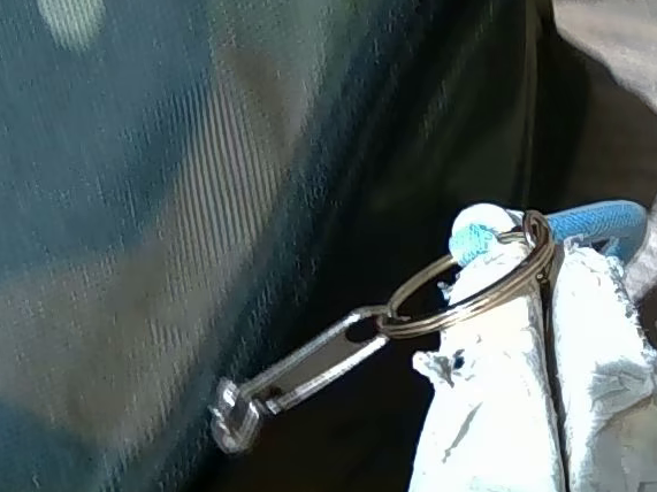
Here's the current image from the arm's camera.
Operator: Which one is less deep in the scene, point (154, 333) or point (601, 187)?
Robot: point (154, 333)
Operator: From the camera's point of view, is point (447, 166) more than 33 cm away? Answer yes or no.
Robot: no
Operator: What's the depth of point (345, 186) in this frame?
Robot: 13.5 cm
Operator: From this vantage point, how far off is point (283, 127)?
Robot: 13.3 cm
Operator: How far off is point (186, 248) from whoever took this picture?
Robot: 13.8 cm
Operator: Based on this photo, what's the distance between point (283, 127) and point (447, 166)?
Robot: 3.6 cm
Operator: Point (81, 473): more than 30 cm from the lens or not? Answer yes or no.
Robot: no
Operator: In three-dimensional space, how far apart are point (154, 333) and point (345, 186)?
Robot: 4.3 cm
